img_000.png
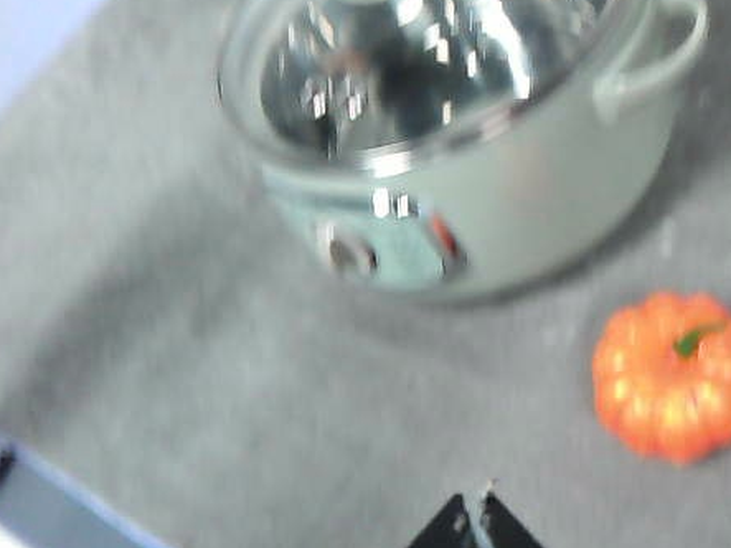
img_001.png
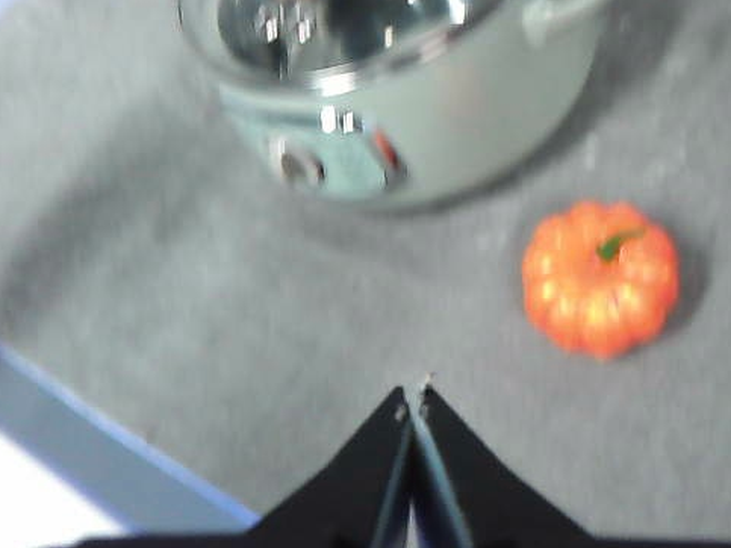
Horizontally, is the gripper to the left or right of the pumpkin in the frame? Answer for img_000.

left

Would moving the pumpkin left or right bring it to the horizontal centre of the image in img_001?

left

